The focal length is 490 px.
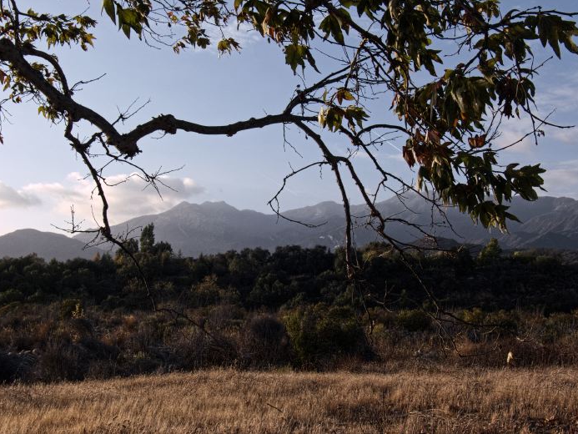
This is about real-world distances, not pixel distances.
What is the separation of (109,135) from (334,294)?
19765 mm

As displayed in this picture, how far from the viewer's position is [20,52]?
292cm

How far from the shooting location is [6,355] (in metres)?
12.1

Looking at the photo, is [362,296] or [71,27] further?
[71,27]

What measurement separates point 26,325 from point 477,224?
1737cm

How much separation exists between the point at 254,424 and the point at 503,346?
8.76 metres

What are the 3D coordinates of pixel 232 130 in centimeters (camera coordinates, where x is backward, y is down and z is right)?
(-293, -52, -34)

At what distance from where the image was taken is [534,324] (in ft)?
49.6

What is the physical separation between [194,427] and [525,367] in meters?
8.49

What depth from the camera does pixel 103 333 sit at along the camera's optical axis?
1567 centimetres

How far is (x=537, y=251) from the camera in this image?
1235 inches

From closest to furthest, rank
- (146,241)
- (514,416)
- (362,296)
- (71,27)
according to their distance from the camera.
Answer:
(362,296)
(71,27)
(514,416)
(146,241)

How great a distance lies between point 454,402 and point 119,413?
4.51m

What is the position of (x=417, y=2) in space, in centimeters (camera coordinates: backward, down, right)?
(-204, -90, 54)

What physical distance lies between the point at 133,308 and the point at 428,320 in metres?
12.8

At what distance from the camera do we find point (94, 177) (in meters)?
3.06

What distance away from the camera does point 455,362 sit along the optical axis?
36.6 ft

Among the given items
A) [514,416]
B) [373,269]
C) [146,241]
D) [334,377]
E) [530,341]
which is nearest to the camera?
[530,341]

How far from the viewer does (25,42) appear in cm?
349

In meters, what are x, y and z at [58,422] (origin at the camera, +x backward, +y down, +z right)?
(-5.87, 2.48, -2.78)

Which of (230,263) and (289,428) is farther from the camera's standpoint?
(230,263)

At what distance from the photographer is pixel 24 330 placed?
1527 centimetres

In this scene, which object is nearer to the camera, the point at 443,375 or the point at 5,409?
the point at 5,409
